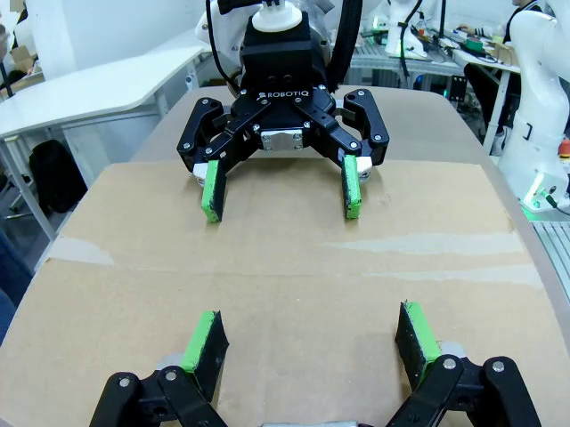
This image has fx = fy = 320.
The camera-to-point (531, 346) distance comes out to 13.1 centimeters.
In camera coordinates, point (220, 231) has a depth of 21.0 centimeters.
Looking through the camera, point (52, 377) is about 12.2 centimeters away.
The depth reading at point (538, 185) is 50.6 centimeters.
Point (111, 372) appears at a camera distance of 13.6 centimeters.
